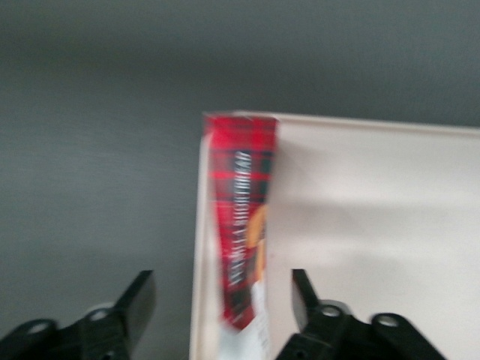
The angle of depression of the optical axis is 88°.
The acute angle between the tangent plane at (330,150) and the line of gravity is 90°.
